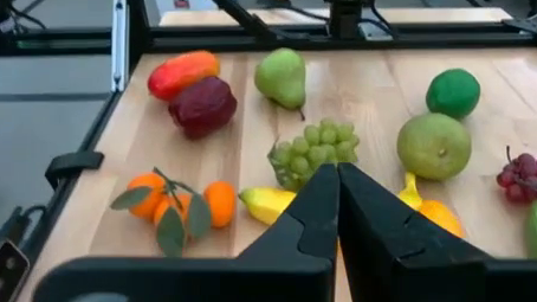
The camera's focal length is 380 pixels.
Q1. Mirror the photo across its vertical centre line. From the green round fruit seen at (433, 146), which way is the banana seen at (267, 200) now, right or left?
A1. Right.

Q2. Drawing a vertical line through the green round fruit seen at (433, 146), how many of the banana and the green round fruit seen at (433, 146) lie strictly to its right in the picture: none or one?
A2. None.

